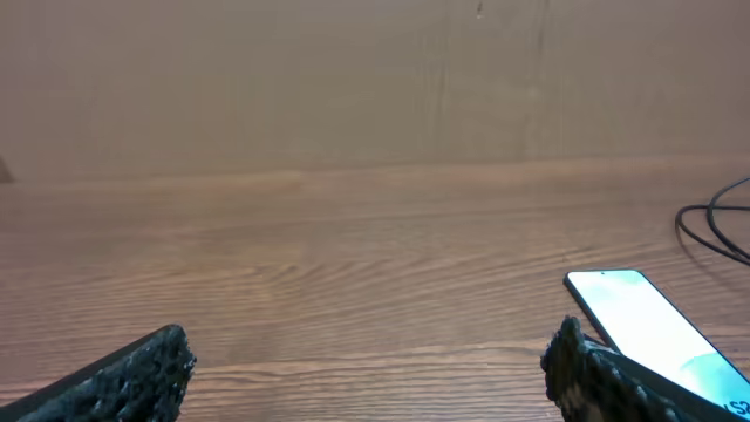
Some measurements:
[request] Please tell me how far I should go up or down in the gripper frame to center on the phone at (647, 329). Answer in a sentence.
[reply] For the arm to point straight at the phone at (647, 329), its up/down shift in the end effector's frame is 15.0 centimetres down.
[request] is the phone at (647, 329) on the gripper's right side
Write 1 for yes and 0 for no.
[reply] 1
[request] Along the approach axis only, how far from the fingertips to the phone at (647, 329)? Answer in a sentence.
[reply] The gripper's remaining advance to be level with the phone at (647, 329) is 16.4 centimetres.
